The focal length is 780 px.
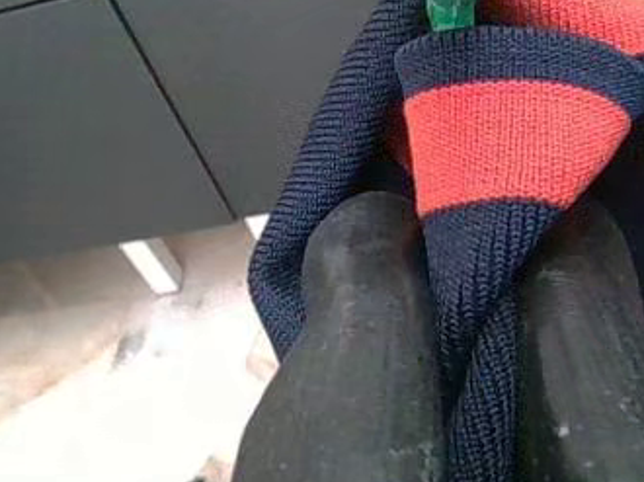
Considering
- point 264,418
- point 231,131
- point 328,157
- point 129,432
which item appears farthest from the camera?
point 129,432

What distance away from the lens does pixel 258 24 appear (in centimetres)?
69.9

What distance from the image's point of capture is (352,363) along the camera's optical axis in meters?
0.063

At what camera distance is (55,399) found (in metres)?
1.124

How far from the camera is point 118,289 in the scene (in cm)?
123.2

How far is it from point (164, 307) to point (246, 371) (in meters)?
0.194

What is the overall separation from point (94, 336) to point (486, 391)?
1168 millimetres

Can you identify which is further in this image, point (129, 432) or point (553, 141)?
point (129, 432)

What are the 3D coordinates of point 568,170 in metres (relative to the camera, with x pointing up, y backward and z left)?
(0.007, -0.073, -0.024)

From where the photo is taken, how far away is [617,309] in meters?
0.067

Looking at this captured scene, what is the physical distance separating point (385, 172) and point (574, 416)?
4.3 centimetres

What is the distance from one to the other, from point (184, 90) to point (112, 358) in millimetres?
510

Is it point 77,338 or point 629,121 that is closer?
point 629,121

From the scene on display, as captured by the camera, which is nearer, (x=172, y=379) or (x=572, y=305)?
(x=572, y=305)

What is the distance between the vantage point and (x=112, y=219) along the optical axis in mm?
919

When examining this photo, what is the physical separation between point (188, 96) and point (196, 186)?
0.126 metres

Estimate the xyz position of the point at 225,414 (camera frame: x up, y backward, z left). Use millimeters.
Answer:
(-217, -1017, 118)

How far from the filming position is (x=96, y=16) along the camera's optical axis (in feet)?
2.328

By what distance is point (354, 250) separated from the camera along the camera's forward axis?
76 millimetres

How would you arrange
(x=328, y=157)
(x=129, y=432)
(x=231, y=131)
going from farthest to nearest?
(x=129, y=432) → (x=231, y=131) → (x=328, y=157)

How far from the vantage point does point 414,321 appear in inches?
2.69

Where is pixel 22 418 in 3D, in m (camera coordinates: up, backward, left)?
(-0.239, -1.122, 0.402)

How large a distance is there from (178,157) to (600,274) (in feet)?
2.591
